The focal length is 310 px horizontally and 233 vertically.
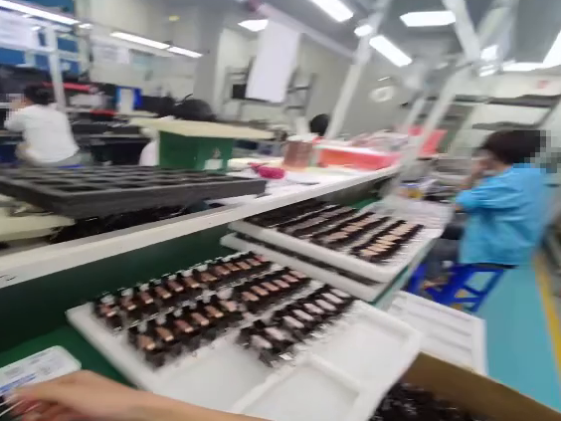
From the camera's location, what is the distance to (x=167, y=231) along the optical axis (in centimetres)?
50.2

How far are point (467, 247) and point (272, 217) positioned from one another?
1.50 m

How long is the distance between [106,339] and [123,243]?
0.653 ft

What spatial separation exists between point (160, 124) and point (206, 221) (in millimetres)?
413

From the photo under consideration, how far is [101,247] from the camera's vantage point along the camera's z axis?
0.40m

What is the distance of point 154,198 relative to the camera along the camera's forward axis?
41.6 centimetres

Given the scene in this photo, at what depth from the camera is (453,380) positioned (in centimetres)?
64.5

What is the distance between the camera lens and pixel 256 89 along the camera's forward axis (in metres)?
1.31

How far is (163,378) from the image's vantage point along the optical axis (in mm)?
348

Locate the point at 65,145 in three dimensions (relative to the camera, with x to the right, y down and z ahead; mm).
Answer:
(-1715, -703, 2365)

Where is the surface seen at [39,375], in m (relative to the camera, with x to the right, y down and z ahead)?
(-0.317, 0.284, 0.311)

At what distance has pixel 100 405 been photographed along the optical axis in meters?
0.23

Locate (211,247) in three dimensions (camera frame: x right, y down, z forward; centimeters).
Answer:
(-28.0, 19.0, 121.7)

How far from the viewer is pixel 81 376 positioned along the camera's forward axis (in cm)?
26.0

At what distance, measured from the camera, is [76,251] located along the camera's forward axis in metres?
0.37
